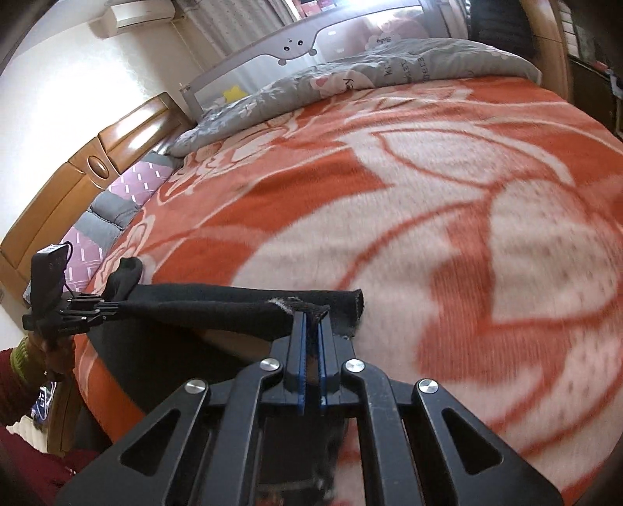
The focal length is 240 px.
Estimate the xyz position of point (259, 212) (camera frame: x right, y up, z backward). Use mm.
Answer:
(-81, 74, -389)

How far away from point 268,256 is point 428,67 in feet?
2.637

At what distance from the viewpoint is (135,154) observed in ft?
3.792

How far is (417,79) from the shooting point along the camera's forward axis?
1.892ft

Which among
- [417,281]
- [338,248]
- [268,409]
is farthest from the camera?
[338,248]

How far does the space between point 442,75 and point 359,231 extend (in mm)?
741

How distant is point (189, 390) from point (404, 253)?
20.4 cm

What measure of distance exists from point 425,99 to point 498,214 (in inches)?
17.49

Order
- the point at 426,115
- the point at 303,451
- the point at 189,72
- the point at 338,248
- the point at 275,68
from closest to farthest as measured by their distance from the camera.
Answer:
the point at 303,451, the point at 338,248, the point at 426,115, the point at 275,68, the point at 189,72

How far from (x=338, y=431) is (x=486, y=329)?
0.123 m

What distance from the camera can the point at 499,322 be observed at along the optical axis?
0.130 m

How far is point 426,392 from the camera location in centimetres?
6.2

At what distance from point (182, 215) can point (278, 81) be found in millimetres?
720

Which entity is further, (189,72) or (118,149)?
(189,72)

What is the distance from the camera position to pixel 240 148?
2.568 ft

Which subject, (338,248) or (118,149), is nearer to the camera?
(338,248)

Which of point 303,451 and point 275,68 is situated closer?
point 303,451

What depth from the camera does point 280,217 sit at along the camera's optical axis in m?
0.348

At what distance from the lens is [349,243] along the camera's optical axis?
0.253 m

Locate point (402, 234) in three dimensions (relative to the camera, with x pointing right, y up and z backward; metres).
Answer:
(0.095, 0.022, -0.228)

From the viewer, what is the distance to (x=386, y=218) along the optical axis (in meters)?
0.254

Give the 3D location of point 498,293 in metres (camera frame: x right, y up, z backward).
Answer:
(0.149, -0.029, -0.143)

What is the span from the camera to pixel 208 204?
53.0cm
